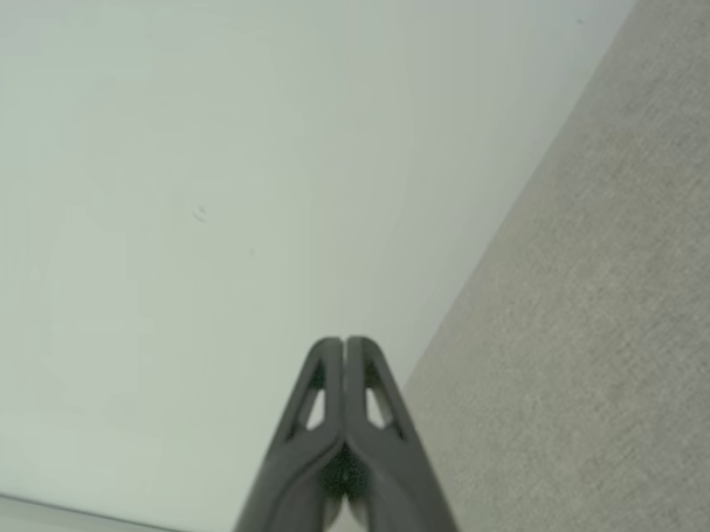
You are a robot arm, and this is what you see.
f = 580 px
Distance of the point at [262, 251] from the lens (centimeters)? Approximately 66.3 cm.
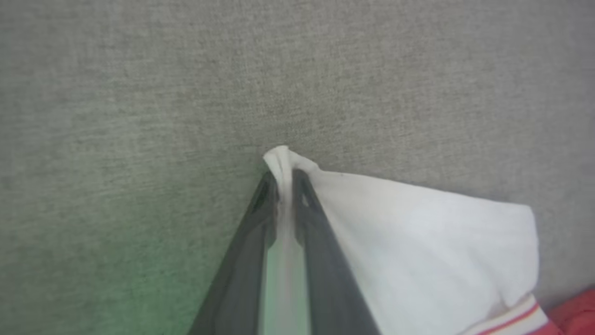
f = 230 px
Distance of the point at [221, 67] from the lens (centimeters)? Approximately 8.0 cm.
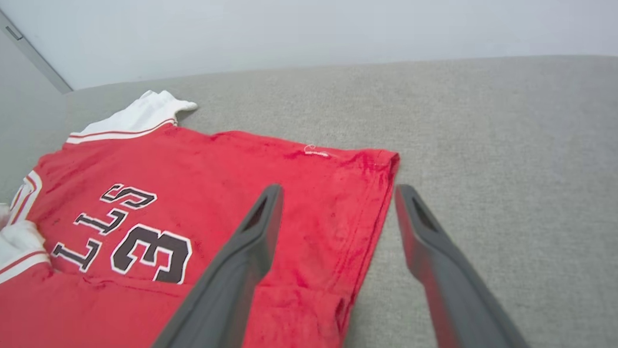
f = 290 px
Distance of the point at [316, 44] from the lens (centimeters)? Approximately 59.0 cm.
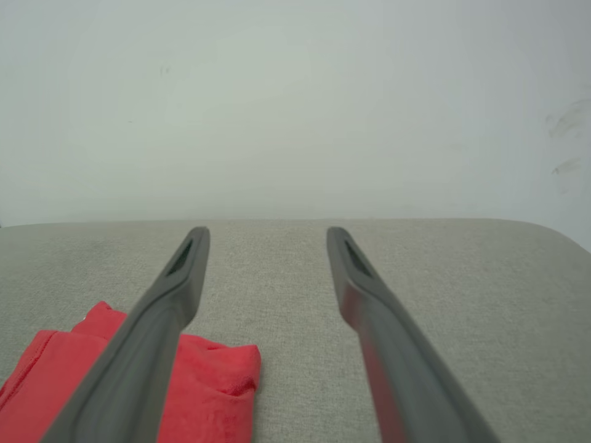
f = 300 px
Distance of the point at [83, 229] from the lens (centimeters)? Approximately 53.6 cm.
